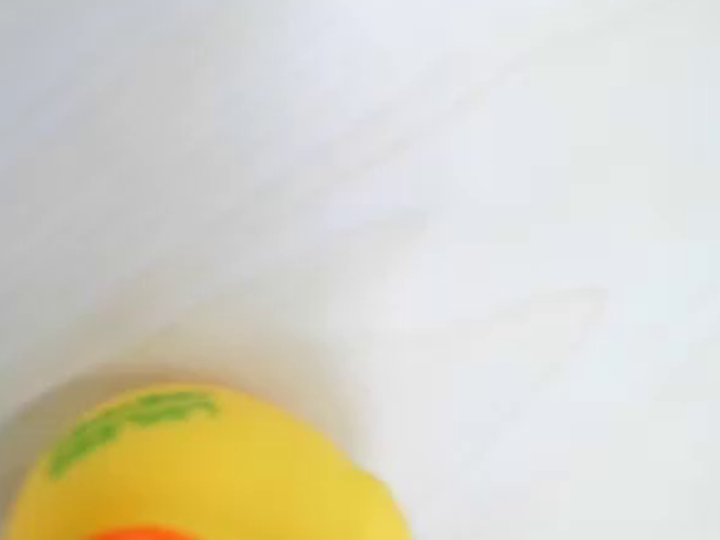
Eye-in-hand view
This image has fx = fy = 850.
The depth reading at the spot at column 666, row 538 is 16.4 cm.
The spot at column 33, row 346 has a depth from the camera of 12.9 cm.
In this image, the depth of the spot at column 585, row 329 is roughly 15.7 cm.
